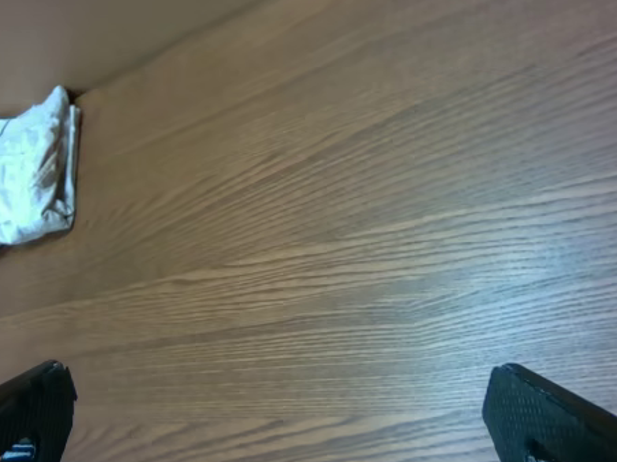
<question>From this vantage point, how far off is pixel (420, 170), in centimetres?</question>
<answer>42.5 cm</answer>
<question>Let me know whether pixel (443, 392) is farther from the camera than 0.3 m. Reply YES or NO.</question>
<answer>YES</answer>
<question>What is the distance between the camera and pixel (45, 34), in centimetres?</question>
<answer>63.3 cm</answer>
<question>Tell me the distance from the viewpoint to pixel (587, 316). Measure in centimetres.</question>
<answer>33.3 cm</answer>
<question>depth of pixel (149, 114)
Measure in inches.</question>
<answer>25.5 in</answer>
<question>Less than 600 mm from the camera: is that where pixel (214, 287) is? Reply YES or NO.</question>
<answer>YES</answer>
